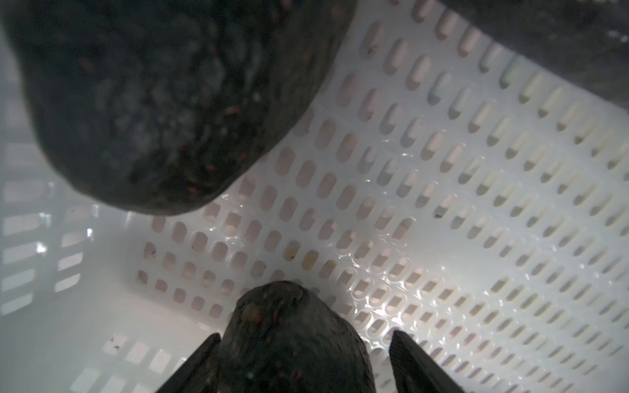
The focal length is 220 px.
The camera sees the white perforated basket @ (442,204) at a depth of 4 inches.
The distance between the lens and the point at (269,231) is 4 inches.
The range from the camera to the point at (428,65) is 3 inches.
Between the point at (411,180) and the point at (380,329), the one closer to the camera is the point at (411,180).
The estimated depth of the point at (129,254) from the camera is 4 inches.
